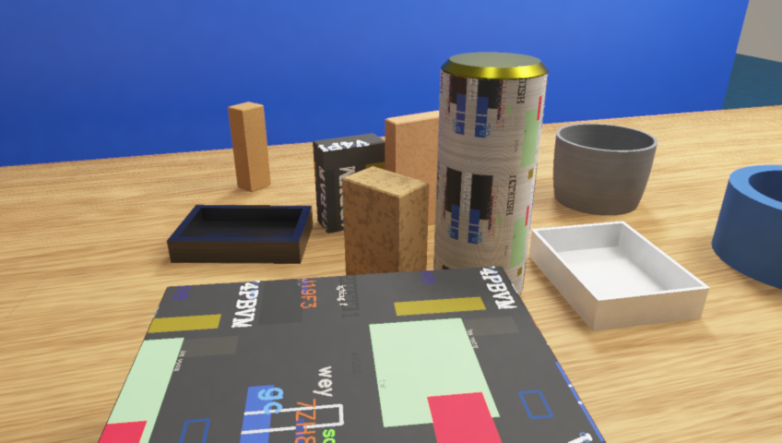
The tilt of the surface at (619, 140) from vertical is 1 degree.
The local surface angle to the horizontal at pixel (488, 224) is 90 degrees.
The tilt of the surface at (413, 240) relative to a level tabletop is 90 degrees.
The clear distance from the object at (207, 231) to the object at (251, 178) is 2.4 in.
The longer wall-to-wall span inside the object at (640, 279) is 3.2 in.
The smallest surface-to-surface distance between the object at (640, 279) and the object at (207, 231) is 5.9 in.
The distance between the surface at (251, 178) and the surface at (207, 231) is 3.4 in.
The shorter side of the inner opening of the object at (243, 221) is 1.8 in.
